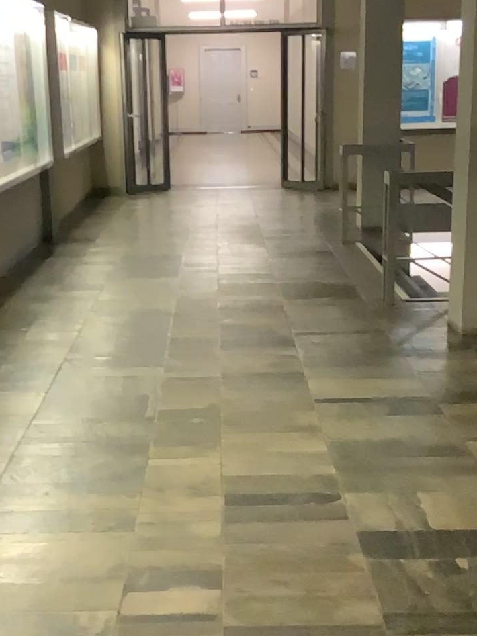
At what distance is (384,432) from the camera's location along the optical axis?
15.2 ft

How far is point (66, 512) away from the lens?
380 cm

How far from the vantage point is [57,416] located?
487 cm

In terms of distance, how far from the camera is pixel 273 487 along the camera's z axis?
13.2ft

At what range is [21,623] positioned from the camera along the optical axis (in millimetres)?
2997

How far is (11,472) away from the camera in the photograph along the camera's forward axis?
13.8ft

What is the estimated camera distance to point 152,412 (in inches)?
194
